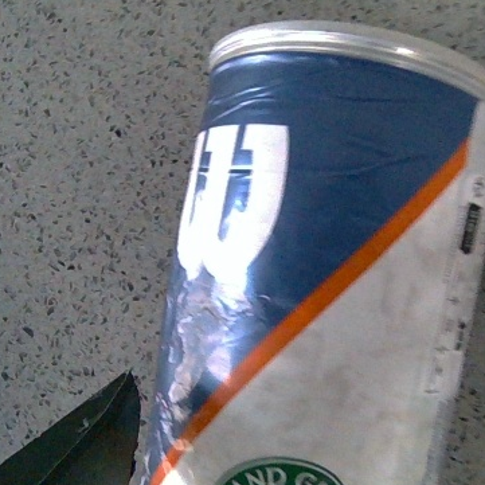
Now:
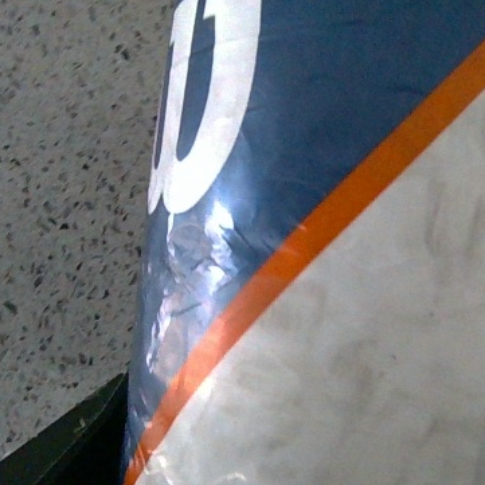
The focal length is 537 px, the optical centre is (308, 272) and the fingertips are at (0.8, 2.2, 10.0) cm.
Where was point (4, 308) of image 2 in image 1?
[23, 332]
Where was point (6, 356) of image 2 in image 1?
[24, 370]
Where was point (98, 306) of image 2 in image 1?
[98, 330]
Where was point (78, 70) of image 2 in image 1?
[81, 145]
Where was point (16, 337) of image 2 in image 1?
[33, 355]
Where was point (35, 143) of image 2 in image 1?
[47, 201]
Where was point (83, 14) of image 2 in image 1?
[85, 101]
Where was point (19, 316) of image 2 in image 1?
[35, 338]
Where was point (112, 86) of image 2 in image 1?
[108, 157]
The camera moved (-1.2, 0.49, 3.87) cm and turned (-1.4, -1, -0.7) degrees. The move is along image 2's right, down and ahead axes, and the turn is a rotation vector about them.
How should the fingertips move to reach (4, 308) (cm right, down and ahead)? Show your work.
Same point in image 1: (23, 332)
Lens distortion: small
Corrected for the turn = (23, 332) rotated by (1.4, 1, 0.7) degrees = (35, 315)
Shift in x = 35 − 4 = 31 px
Pixels from centre = 35 − 308 = -273 px
Depth = (focal length × move right − pixels from centre × move ahead) ÷ shift = (537 × (-1.2) − (-273) × 3.87) ÷ 31 = (-644.4 − (-1056.51)) ÷ 31 = 412.11 ÷ 31 = 13.3 cm
Right of the camera = (x − centre x) × depth ÷ focal length = (4 − 308) × 13.3 ÷ 537 = -7.5 cm
Down from the camera = (y − centre y) × depth ÷ focal length = (308 − 272) × 13.3 ÷ 537 = 0.9 cm
Offset = (right, down, depth) − fingertips = (-7.5, 0.9, 13.3) − (0.8, 2.2, 10.0) = (-8.3, -1.3, 3.3) cm
If I closed now, would that point be between the fingertips? no
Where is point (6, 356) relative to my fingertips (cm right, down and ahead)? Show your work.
Same point in image 1: (24, 370)
Lens distortion: small
Corrected for the turn = (24, 370) rotated by (1.4, 1, 0.7) degrees = (36, 352)
Shift in x = 36 − 6 = 30 px
Pixels from centre = 36 − 308 = -272 px
Depth = (focal length × move right − pixels from centre × move ahead) ÷ shift = (537 × (-1.2) − (-272) × 3.87) ÷ 30 = (-644.4 − (-1052.64)) ÷ 30 = 408.24 ÷ 30 = 13.6 cm
Right of the camera = (x − centre x) × depth ÷ focal length = (6 − 308) × 13.6 ÷ 537 = -7.6 cm
Down from the camera = (y − centre y) × depth ÷ focal length = (356 − 272) × 13.6 ÷ 537 = 2.1 cm
Offset = (right, down, depth) − fingertips = (-7.6, 2.1, 13.6) − (0.8, 2.2, 10.0) = (-8.4, -0.1, 3.6) cm
If I closed now, would that point be between the fingertips? no
